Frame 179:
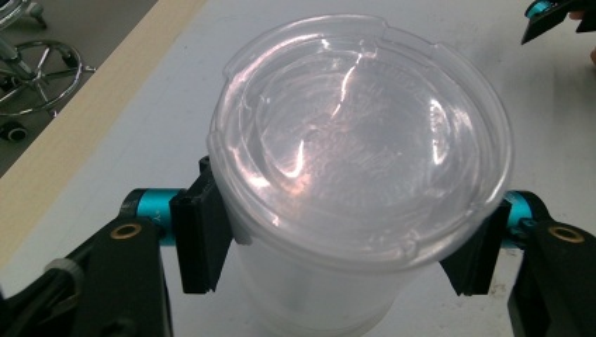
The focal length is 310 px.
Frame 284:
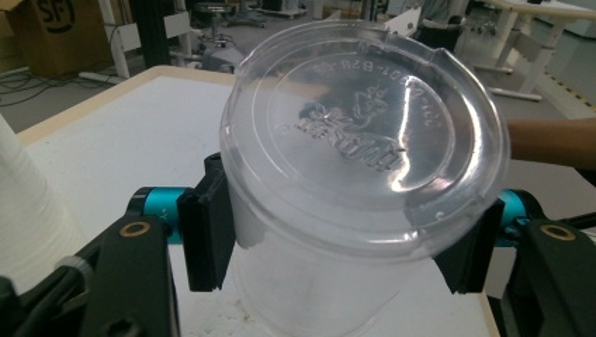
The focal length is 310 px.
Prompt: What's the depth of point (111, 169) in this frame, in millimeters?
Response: 346mm

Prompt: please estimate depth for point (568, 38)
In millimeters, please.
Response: 4390mm

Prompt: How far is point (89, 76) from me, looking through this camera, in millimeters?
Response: 2140mm

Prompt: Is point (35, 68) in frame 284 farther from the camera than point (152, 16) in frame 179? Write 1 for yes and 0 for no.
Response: 1

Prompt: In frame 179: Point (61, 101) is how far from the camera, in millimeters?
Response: 973mm

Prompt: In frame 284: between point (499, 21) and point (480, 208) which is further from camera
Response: Point (499, 21)

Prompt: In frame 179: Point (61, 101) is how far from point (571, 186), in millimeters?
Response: 1246mm

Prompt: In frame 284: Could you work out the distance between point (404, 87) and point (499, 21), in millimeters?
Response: 3389mm

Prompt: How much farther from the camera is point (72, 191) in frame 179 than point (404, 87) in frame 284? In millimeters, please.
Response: 155mm

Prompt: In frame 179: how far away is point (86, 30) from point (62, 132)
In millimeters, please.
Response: 1306mm

